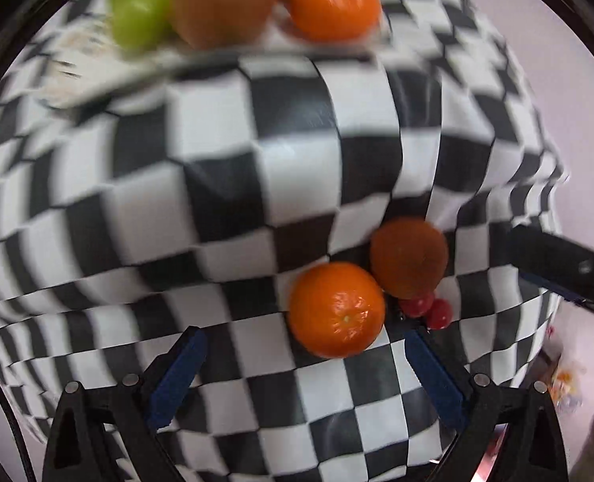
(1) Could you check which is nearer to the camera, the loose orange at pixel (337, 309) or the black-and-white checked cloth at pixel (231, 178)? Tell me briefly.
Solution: That would be the black-and-white checked cloth.
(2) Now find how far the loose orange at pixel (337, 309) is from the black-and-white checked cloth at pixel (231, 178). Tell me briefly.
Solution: Around 8.8 centimeters.
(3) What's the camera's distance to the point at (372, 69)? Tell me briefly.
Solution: About 11.0 centimeters.
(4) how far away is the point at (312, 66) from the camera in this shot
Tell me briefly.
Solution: Roughly 10.9 centimeters.
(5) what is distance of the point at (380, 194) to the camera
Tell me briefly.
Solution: That's 13.6 centimeters.
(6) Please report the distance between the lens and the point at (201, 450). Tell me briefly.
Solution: Around 12.3 centimeters.
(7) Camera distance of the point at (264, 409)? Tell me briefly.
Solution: That's 13.4 centimeters.
